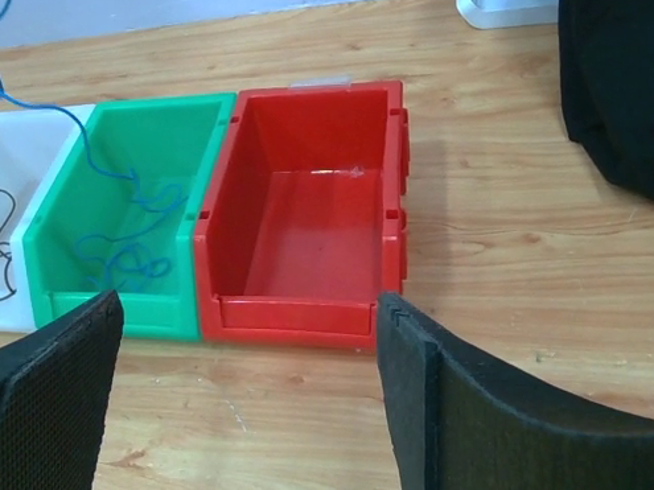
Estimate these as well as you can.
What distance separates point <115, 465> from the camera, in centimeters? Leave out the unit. 33.6
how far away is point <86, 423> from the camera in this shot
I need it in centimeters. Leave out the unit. 11.5
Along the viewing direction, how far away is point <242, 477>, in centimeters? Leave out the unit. 32.2
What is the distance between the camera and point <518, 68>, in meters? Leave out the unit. 0.506
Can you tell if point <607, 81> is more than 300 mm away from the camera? Yes
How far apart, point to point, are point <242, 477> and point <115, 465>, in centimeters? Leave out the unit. 8.1
